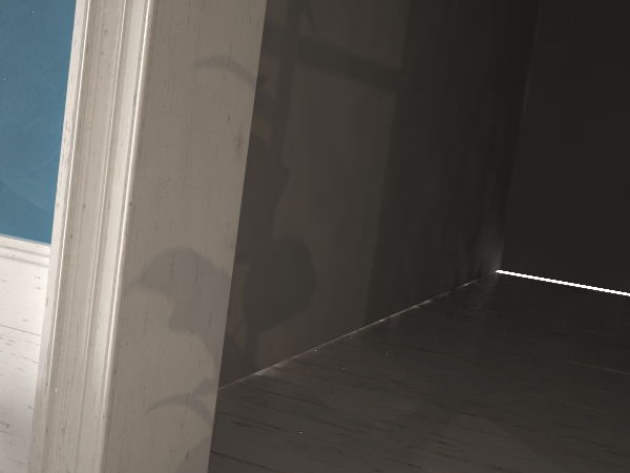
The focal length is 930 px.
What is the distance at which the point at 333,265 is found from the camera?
381cm

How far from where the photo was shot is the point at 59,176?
1.55 metres

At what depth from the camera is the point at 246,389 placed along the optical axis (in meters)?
3.03

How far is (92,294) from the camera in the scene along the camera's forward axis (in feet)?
5.11

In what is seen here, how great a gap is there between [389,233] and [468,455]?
1.88m

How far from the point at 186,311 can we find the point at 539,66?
591 centimetres

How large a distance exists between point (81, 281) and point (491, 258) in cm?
567

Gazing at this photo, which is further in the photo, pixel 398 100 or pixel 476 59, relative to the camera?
pixel 476 59

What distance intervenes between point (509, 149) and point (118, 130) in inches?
224

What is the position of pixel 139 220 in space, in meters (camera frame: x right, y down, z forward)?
(-0.30, -0.03, 1.56)

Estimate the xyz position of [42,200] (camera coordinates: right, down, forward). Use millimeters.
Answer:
(-487, -65, 1630)

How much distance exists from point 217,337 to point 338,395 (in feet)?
4.20

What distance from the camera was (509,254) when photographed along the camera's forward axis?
732 centimetres

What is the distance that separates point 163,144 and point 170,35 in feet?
0.61

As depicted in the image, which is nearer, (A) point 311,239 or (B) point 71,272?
(B) point 71,272

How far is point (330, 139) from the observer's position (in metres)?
3.55

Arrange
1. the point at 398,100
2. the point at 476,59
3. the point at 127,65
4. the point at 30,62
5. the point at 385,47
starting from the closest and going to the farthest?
the point at 127,65 → the point at 30,62 → the point at 385,47 → the point at 398,100 → the point at 476,59

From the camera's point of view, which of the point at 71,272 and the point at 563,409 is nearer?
the point at 71,272

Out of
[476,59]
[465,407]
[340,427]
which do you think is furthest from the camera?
[476,59]

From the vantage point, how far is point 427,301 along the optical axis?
5375 millimetres

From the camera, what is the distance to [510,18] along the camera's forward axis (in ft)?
20.3

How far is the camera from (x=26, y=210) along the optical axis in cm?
164

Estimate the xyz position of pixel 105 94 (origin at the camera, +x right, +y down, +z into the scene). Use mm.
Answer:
(-350, -238, 1530)
